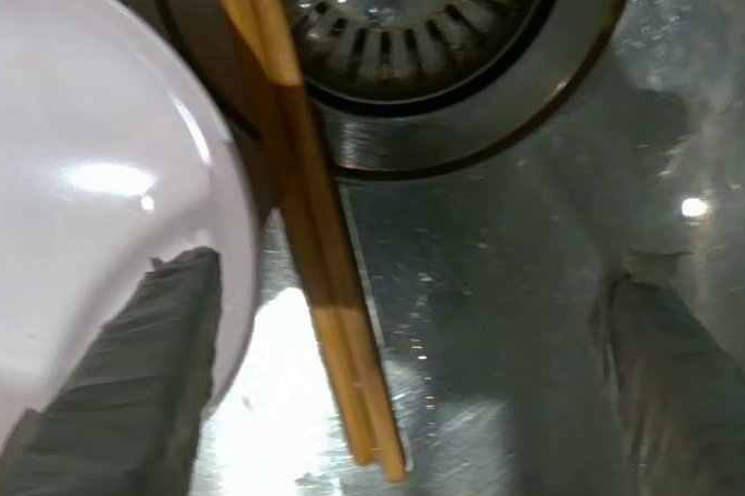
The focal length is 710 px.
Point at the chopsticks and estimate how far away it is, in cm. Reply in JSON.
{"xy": [306, 224], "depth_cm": 18.8}
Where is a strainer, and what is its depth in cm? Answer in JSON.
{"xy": [427, 29], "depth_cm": 18.0}
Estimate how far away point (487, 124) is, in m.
0.186
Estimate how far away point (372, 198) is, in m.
0.194
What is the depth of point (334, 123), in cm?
18.5
